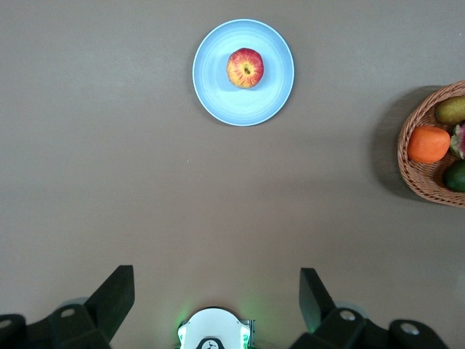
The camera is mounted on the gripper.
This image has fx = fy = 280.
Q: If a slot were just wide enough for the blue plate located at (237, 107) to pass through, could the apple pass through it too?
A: Yes.
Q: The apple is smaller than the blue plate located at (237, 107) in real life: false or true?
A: True.
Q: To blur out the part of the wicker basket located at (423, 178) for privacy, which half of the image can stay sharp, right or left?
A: Left.
